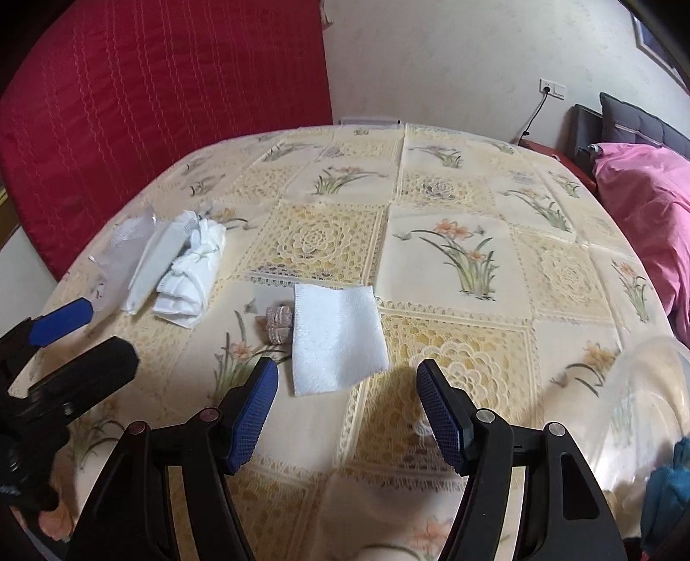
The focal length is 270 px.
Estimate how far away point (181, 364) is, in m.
0.137
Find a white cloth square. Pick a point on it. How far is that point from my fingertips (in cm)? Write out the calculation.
Where the fingertips would meet: at (347, 366), depth ~ 12.9 cm
White cloth square: at (334, 334), depth ~ 13.2 cm
Forward = object depth - fingertip depth = 13.2 - 12.9 = 0.3 cm
Right of the fingertips ~ -0.7 cm
Down from the fingertips ~ -1.6 cm
Distance = sqrt(forward**2 + right**2 + down**2) = sqrt(0.3**2 + (-0.7)**2 + (-1.6)**2) = 1.8 cm
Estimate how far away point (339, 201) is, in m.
0.229
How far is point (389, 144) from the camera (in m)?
0.321
